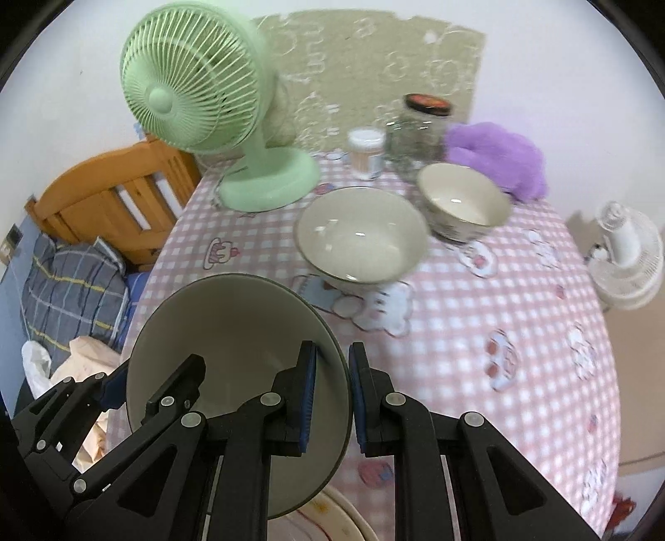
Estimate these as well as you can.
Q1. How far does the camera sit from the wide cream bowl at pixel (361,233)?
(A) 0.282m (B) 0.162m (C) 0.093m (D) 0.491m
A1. A

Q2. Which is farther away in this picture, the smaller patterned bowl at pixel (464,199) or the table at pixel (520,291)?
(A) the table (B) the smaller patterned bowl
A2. B

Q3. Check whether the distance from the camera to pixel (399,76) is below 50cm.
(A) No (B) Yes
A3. B

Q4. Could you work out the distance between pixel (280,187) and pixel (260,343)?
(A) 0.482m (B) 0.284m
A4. B

